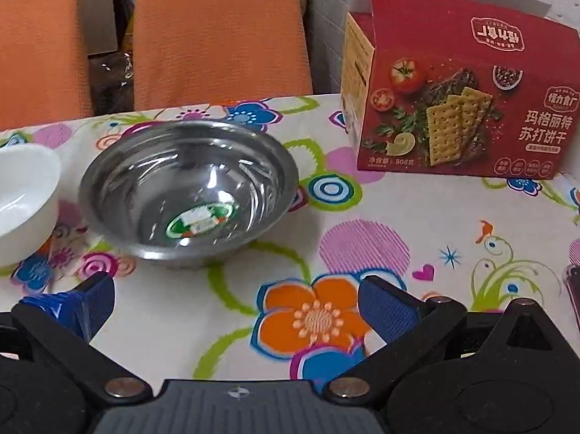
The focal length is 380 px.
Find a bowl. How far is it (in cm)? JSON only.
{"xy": [184, 193], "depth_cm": 28.1}
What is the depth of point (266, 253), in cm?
25.4
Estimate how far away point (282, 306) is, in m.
0.221
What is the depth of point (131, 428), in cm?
4.5
